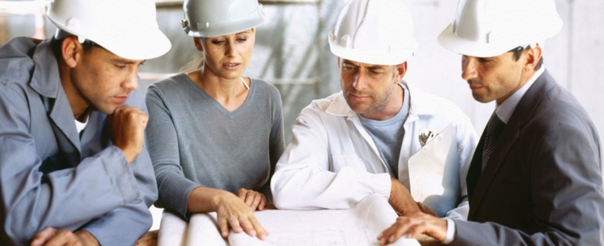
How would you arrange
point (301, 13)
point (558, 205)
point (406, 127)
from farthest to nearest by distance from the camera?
point (301, 13) > point (406, 127) > point (558, 205)

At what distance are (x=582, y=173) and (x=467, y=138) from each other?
877mm

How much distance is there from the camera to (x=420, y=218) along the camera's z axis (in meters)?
1.90

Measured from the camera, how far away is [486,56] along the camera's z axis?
2.11 meters

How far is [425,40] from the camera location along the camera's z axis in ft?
15.8

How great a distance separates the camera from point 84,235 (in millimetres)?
1857

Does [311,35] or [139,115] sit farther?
[311,35]

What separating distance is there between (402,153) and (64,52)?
4.50 feet

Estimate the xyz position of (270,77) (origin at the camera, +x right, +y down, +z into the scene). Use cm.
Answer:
(-30, -44, 586)

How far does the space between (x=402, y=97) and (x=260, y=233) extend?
1052 millimetres

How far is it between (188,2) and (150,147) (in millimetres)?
638

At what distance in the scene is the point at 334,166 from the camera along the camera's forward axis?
8.54 ft

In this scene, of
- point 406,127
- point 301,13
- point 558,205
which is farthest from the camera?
point 301,13

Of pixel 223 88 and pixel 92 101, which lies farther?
pixel 223 88

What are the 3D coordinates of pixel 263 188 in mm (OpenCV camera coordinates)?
(-169, 287, 2656)

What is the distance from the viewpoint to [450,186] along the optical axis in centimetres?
255

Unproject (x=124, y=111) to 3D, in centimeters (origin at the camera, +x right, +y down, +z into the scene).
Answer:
(-60, -4, 206)

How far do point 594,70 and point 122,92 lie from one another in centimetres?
393

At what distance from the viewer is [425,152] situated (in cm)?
250

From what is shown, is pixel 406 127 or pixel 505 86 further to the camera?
pixel 406 127

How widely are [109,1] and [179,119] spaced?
69 centimetres

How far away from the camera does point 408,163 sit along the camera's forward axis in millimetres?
2508

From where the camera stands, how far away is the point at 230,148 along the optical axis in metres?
2.61
